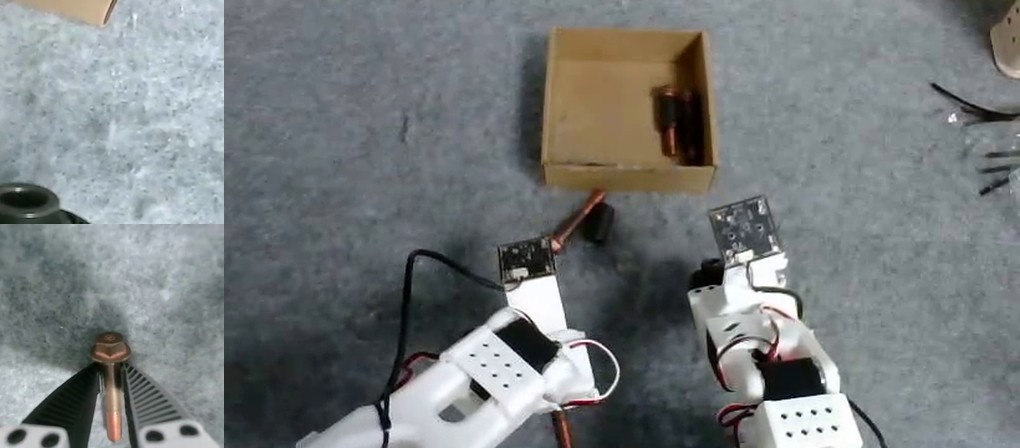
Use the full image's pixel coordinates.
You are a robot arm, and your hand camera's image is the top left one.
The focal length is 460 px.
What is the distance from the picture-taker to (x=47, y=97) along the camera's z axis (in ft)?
0.591

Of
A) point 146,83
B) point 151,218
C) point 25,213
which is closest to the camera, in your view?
point 25,213

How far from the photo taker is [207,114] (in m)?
0.193

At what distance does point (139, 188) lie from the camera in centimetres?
17.4

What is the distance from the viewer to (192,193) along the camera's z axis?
0.585ft

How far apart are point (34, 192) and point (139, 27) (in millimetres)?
105

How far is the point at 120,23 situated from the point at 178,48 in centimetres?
2.7

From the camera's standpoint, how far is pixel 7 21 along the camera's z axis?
190 millimetres

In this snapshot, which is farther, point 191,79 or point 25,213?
point 191,79

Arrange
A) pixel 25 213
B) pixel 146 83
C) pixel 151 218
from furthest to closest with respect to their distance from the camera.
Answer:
pixel 146 83 → pixel 151 218 → pixel 25 213

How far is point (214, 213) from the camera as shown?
0.581 feet

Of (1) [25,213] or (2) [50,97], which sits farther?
(2) [50,97]

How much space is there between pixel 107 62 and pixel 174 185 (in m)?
0.056

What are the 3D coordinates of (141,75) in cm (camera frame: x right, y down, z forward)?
(1.2, -1.5, 19.4)

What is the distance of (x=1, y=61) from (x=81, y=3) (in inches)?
1.54

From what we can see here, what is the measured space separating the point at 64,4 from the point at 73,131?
0.052m

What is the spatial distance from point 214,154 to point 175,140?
0.016 m

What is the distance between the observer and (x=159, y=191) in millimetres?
175

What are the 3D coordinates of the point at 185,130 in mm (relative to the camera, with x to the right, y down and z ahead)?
(29, 7, 189)

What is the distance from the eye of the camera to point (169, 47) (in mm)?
202

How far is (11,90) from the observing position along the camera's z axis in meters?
0.178

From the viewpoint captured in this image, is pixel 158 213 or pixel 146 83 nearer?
pixel 158 213

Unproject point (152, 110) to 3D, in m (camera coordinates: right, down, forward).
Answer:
(0.016, -0.001, 0.189)
